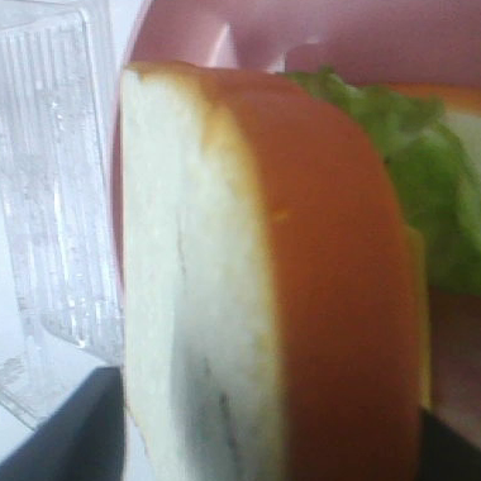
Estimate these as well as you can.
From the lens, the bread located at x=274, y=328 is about 3 inches away.
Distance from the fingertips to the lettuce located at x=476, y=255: 2 inches.
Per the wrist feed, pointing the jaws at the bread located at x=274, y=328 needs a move up.
